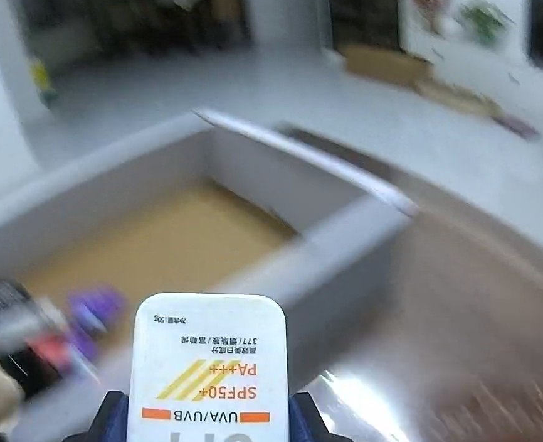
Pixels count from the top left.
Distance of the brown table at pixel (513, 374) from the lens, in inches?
11.6 inches
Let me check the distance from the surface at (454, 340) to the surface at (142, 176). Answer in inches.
16.0 inches
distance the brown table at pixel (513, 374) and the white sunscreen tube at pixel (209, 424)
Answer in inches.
12.9 inches
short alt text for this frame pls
Gripper view near an open grey-walled box, blurry room behind
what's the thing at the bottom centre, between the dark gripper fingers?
It's a white sunscreen package, upside down, labelled SPF50+ PA+++.
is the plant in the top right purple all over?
No, its leaves are green.
